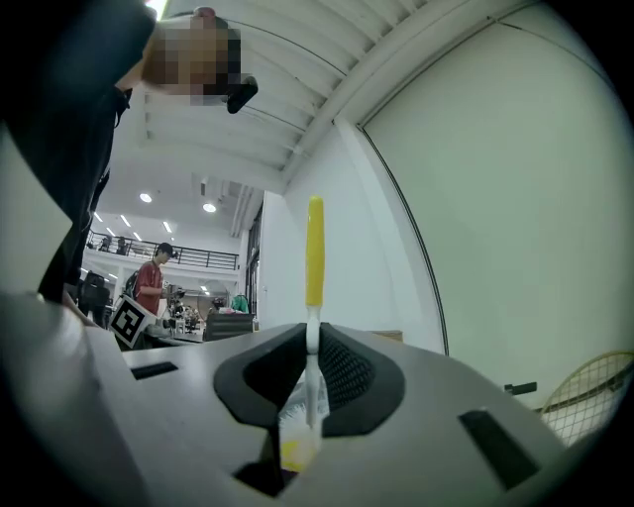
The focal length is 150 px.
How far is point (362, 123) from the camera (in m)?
1.073
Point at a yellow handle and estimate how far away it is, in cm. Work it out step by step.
Pixel: (315, 251)
Edge pixels: (315, 196), (315, 305)
Size in pixels = 305 - 196 = 109 px
Physical size ≈ 8.4 cm
Depth = focal length · physical size / size in pixels = 150 · 8.4 / 109 = 11.6 cm
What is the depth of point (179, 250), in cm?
496.1
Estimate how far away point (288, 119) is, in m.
1.269
